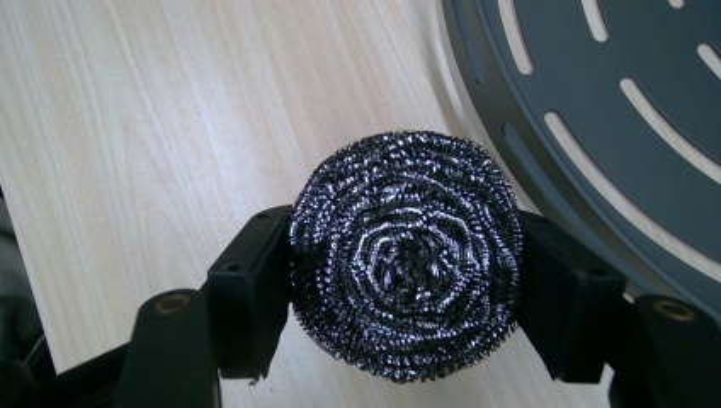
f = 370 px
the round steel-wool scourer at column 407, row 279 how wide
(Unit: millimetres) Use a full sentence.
The width across the round steel-wool scourer at column 407, row 279 works out to 45 mm.
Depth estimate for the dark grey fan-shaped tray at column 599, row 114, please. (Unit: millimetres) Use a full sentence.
The depth of the dark grey fan-shaped tray at column 599, row 114 is 174 mm.
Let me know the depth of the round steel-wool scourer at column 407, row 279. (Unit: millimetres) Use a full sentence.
Looking through the camera, the round steel-wool scourer at column 407, row 279 is about 67 mm away.
